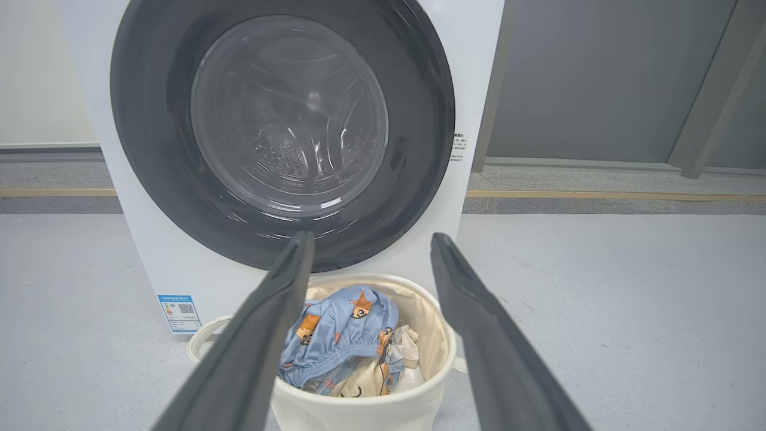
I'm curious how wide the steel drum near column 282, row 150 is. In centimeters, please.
31.3

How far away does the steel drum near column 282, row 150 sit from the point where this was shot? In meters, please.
0.506

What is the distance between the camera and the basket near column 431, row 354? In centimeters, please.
48.9

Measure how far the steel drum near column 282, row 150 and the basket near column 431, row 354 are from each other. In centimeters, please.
43.0

